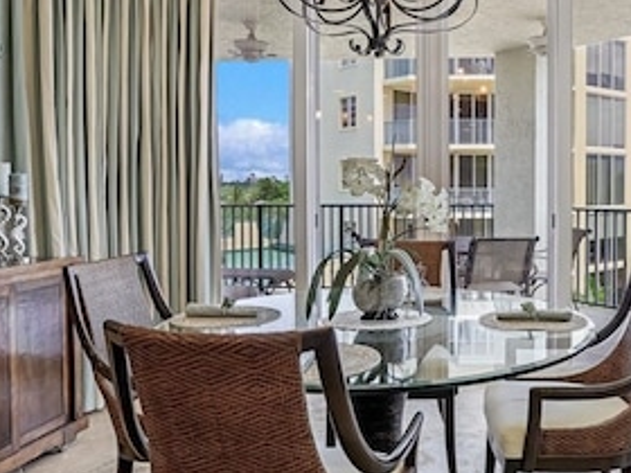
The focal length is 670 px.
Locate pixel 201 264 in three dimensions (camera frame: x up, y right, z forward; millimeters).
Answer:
(-150, -623, 4255)

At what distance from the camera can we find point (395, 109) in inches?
162

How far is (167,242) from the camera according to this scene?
428cm

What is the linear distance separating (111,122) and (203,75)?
561mm

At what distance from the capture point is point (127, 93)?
13.5 ft

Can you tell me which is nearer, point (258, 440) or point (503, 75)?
point (258, 440)

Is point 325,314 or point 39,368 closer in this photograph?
point 325,314

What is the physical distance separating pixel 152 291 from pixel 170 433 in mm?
1456

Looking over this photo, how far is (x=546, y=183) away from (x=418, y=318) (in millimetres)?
1828

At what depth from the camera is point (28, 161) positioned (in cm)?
384

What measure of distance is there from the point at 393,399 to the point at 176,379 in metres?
1.14

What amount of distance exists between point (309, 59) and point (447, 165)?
1083 millimetres

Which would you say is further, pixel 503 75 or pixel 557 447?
pixel 503 75

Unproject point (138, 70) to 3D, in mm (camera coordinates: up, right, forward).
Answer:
(960, -968, 4123)

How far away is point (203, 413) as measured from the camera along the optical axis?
146cm

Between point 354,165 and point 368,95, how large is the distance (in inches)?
74.4

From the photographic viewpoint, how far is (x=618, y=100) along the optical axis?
377cm

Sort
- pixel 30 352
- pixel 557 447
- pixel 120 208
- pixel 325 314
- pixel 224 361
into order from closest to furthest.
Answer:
pixel 224 361 < pixel 557 447 < pixel 325 314 < pixel 30 352 < pixel 120 208

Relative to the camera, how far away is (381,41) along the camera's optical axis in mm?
2453

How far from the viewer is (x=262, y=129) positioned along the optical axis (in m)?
4.38

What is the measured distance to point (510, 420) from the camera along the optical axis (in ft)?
6.97

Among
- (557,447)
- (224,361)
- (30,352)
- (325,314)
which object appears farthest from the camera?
(30,352)

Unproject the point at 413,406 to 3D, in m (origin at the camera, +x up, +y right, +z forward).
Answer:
(-0.92, 0.55, 3.73)
